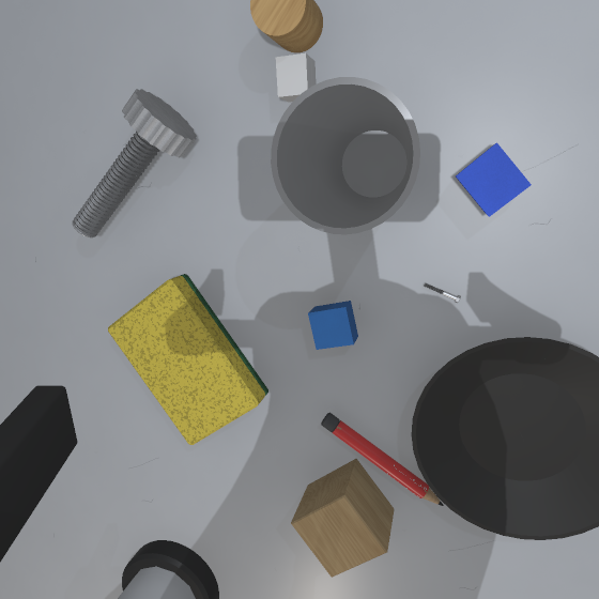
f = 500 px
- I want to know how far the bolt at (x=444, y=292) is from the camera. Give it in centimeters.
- 33 cm
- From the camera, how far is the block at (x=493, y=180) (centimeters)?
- 29 cm
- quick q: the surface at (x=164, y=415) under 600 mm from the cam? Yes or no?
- yes
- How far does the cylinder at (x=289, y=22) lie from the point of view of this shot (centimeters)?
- 28 cm
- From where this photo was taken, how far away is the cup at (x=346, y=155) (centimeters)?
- 33 cm
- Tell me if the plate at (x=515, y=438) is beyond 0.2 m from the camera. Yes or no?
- yes
